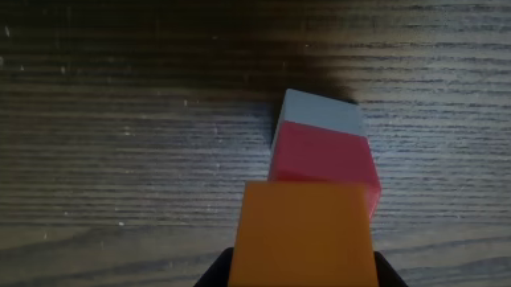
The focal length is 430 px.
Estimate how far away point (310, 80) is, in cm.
14.4
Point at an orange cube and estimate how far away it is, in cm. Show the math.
Location: (303, 285)
Edges: (231, 268), (375, 268)
Size in pixels = 375 − 231 = 144 px
True size ≈ 2.6 cm
Distance from the camera = focal length × true size ÷ size in pixels = 430 × 2.6 ÷ 144 = 7.8 cm
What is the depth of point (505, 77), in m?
0.14
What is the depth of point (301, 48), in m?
0.14
